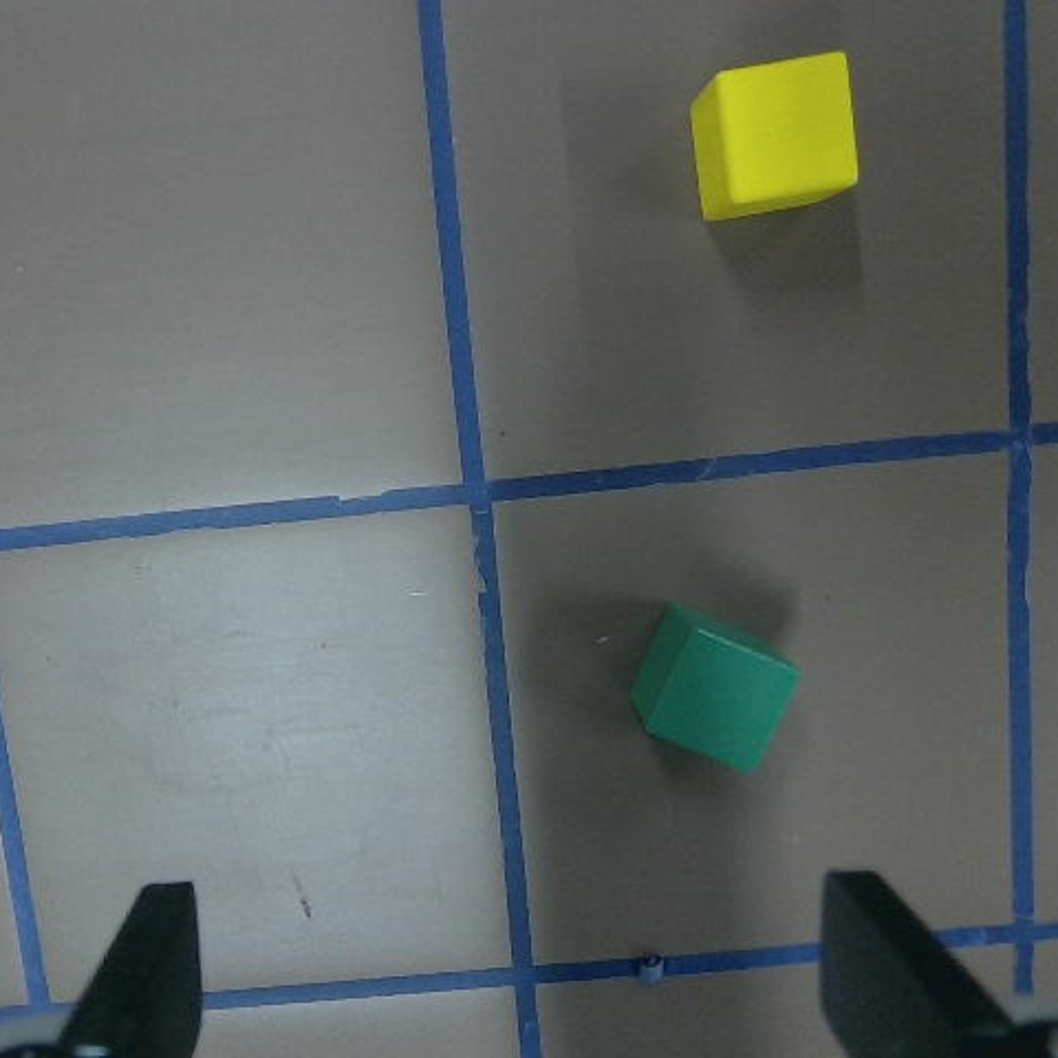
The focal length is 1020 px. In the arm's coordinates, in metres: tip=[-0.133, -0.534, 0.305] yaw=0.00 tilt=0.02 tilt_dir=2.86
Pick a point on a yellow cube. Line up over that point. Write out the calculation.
Yellow cube: at (772, 126)
Where the gripper would land: (469, 585)
Offset right in the picture ≈ 0.117 m
Offset up in the picture ≈ 0.184 m
Picture right, in the arm's axes = (cos(yaw), sin(yaw)) = (cos(0.00), sin(0.00)) = (1.000, 0.000)
Picture up, in the arm's axes = (-sin(yaw), cos(yaw)) = (0.000, 1.000)
Move = offset right × picture right + offset up × picture up = 0.117 × (1.000, 0.000) + 0.184 × (0.000, 1.000) = (0.117, 0.184) m
Target = tip + move = (-0.133, -0.534) + (0.117, 0.184) = (-0.016, -0.350) m
Length of the move = √(0.117² + 0.184²) = 0.218 m
Already lined up (within 0.02 m)? 0.218 ≥ 0.02, so no
